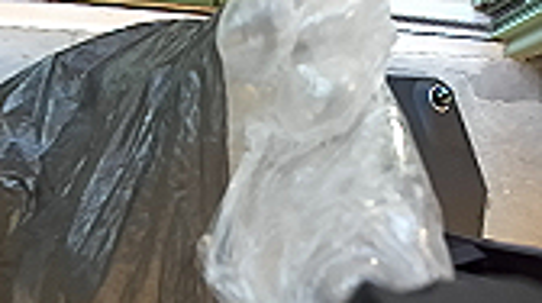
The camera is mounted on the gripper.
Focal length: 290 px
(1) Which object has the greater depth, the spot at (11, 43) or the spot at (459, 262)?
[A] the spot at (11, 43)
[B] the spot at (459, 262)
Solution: [A] the spot at (11, 43)
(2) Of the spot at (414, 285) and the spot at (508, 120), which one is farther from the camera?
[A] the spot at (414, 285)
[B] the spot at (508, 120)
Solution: [B] the spot at (508, 120)
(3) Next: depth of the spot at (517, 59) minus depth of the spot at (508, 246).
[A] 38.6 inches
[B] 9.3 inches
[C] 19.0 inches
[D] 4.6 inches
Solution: [A] 38.6 inches
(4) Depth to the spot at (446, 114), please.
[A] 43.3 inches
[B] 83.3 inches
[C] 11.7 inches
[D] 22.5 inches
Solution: [D] 22.5 inches
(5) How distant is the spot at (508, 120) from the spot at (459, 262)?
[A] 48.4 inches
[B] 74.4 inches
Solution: [A] 48.4 inches
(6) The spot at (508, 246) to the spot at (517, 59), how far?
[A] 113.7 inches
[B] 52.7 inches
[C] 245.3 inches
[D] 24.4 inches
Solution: [B] 52.7 inches
